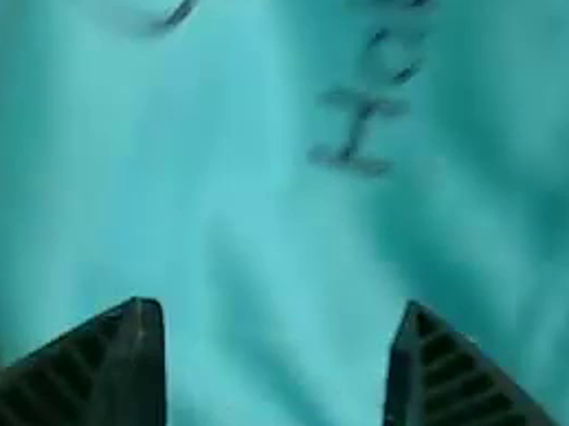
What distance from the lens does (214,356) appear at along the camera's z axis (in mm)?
210

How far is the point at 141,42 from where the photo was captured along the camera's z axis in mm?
197

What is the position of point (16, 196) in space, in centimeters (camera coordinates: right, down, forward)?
(-5.1, -0.3, 18.7)

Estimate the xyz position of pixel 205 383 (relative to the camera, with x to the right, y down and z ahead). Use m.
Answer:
(-0.017, 0.036, 0.208)

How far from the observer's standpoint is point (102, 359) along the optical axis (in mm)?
119

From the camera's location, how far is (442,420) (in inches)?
4.23

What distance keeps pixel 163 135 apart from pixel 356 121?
4.8 centimetres

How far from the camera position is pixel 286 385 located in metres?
0.217

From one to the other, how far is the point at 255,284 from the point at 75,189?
0.153ft

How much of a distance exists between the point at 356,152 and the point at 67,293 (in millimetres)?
75

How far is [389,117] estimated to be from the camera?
227 millimetres

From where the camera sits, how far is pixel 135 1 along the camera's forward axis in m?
0.197

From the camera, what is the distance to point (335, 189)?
22.6 cm

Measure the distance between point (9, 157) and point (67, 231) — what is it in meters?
0.018

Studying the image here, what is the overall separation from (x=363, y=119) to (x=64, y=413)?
0.133 metres

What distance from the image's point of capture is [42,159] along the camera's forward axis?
0.187 m

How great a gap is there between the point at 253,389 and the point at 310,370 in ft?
0.045

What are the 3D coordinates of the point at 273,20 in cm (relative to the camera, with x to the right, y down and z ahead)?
(-0.2, -4.2, 21.8)
